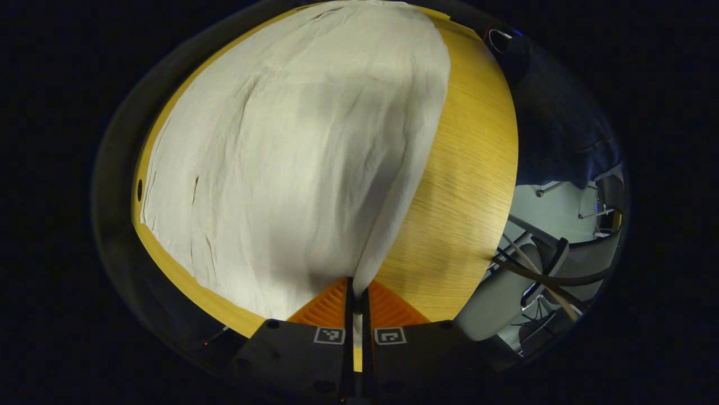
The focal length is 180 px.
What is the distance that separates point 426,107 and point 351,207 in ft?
0.375

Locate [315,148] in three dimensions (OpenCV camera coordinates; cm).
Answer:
(-3.4, -5.0, 13.0)

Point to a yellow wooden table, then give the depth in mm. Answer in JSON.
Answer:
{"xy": [466, 168], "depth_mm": 127}

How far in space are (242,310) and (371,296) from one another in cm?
18.5

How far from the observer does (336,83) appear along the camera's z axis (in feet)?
0.400

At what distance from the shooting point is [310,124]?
0.420 feet

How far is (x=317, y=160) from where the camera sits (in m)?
0.132

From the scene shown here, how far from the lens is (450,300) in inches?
5.50

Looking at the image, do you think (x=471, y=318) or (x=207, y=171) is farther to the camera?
(x=471, y=318)

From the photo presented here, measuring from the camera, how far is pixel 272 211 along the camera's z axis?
0.139 m

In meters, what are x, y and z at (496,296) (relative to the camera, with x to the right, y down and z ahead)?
(0.434, 0.328, 0.374)

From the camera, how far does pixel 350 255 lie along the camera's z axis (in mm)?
139

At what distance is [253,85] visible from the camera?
0.399 ft

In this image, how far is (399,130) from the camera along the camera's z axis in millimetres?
127

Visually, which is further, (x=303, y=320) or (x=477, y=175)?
(x=477, y=175)

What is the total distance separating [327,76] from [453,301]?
0.273 m

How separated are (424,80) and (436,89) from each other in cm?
1.4

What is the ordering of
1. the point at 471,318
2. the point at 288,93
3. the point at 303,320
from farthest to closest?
the point at 471,318 > the point at 288,93 > the point at 303,320
